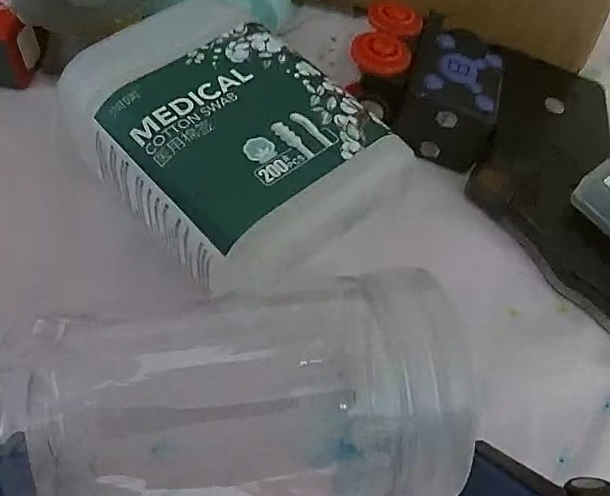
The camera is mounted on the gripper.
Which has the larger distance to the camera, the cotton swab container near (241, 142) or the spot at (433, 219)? the spot at (433, 219)
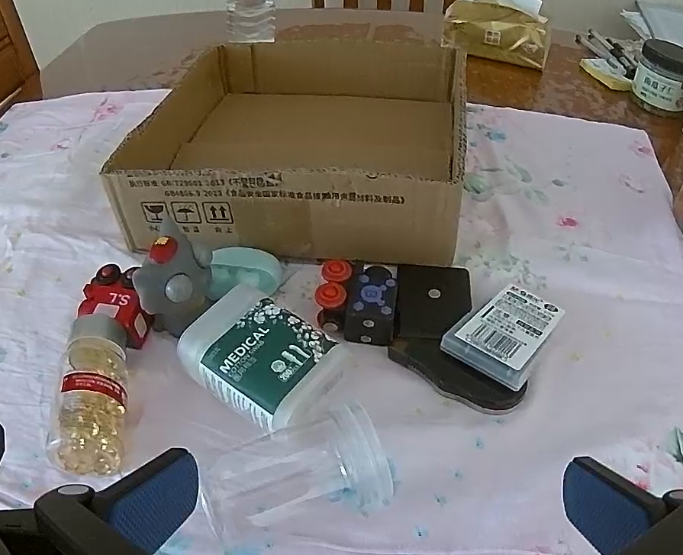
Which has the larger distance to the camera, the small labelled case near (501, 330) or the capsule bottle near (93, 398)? the small labelled case
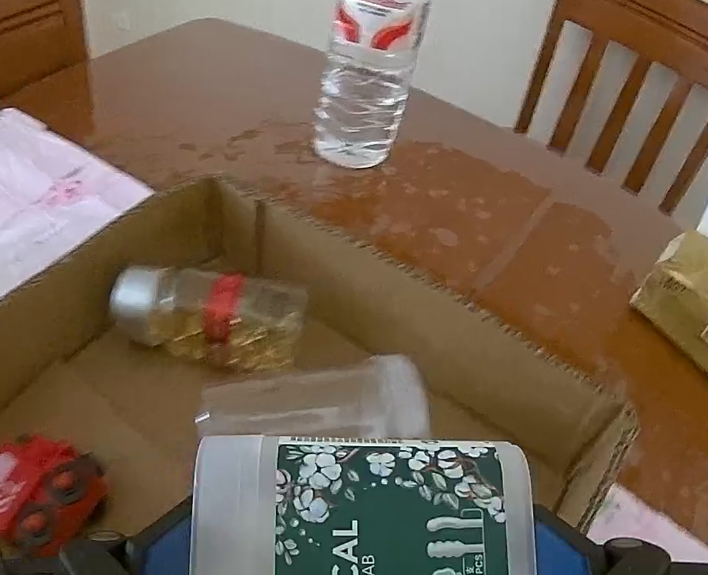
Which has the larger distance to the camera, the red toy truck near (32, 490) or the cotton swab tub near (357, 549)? the red toy truck
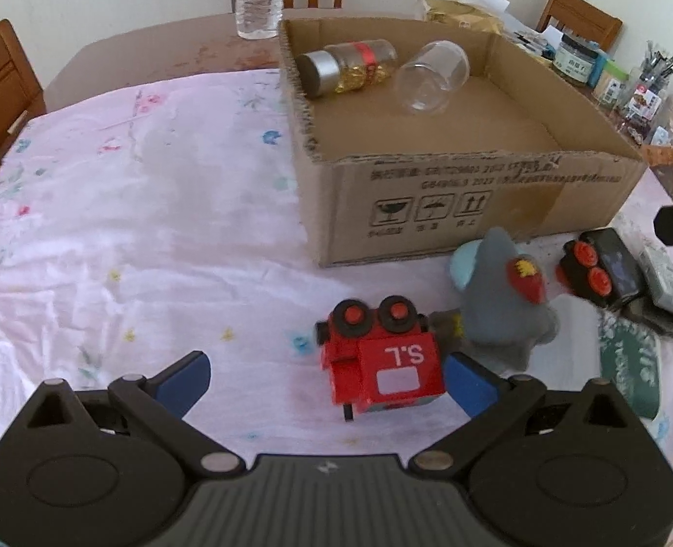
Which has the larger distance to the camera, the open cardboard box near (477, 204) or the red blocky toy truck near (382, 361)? the open cardboard box
